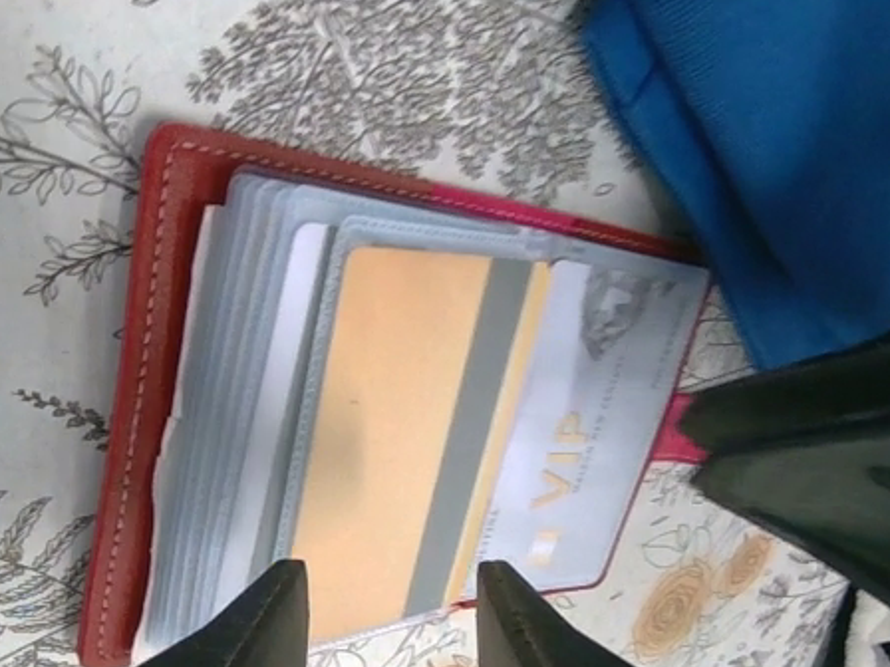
<question>Left or right: where is the small red folding card holder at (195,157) relative to the jaws?</question>
<answer>That's left.</answer>
<question>How far is the tan-yellow credit card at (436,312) from where the fingertips are? No need to be exact.</question>
<answer>Around 0.05 m, I'd say.</answer>
